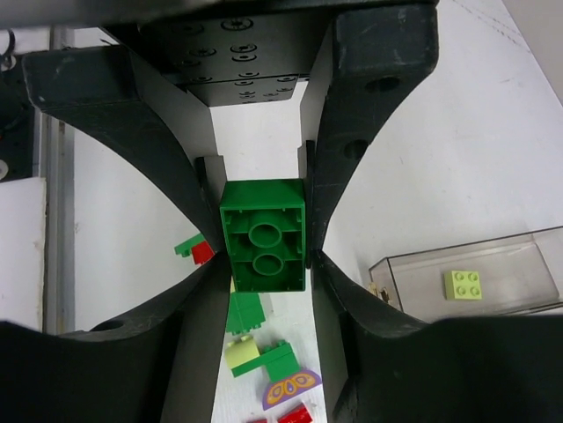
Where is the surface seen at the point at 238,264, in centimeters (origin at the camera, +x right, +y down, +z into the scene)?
(-2.0, 2.2, 15.4)

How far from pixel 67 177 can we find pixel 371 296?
45.8cm

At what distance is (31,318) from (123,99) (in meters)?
0.411

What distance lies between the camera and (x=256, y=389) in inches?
14.28

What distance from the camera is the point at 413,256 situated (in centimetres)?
42.1

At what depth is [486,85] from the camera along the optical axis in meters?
0.519

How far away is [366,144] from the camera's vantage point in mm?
107

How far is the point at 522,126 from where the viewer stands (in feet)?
1.626

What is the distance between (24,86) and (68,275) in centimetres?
27.5

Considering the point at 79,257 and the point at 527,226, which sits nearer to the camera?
the point at 79,257

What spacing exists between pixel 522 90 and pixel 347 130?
1.860ft

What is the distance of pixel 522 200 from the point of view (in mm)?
455

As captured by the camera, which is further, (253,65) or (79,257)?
(79,257)

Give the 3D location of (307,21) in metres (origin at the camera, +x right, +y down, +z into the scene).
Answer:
(0.005, -0.040, 0.073)

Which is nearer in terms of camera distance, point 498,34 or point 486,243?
point 486,243

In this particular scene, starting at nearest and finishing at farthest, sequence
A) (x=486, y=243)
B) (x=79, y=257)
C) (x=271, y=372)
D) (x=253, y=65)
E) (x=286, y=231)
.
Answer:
(x=253, y=65) < (x=286, y=231) < (x=271, y=372) < (x=79, y=257) < (x=486, y=243)

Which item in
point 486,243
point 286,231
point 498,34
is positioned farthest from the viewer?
point 498,34

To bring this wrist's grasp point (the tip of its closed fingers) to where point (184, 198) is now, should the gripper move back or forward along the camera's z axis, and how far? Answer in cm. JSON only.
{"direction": "back", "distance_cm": 2.7}

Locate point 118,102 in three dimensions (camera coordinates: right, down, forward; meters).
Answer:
(-0.034, -0.023, 0.072)

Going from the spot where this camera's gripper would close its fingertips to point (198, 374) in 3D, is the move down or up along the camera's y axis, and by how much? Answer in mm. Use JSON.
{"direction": "down", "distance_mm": 22}

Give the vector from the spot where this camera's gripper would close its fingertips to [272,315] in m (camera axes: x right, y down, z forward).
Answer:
(-0.007, 0.095, 0.241)

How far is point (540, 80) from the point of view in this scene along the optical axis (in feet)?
1.727

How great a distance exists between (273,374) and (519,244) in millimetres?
342

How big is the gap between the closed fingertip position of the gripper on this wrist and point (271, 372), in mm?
236

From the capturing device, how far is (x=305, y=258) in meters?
0.150

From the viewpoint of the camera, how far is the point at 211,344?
10.5 centimetres

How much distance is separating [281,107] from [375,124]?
1.347ft
